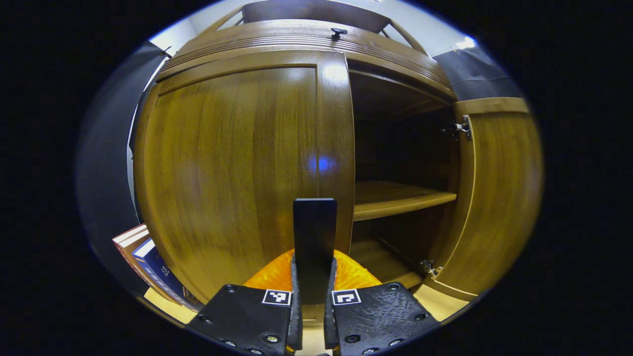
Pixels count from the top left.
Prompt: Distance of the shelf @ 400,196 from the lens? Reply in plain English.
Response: The distance between the lens and the shelf @ 400,196 is 25.0 cm.

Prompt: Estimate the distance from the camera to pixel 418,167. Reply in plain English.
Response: The camera's distance to pixel 418,167 comes out to 33.4 cm.

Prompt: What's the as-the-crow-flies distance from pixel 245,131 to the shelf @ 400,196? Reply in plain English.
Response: The actual distance between pixel 245,131 and the shelf @ 400,196 is close to 26.1 cm.

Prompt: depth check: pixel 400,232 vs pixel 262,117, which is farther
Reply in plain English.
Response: Between pixel 400,232 and pixel 262,117, the greater distance from the camera belongs to pixel 400,232.

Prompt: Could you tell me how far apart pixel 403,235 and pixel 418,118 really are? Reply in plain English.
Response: A string stretched from pixel 403,235 to pixel 418,118 would measure 37.1 cm.

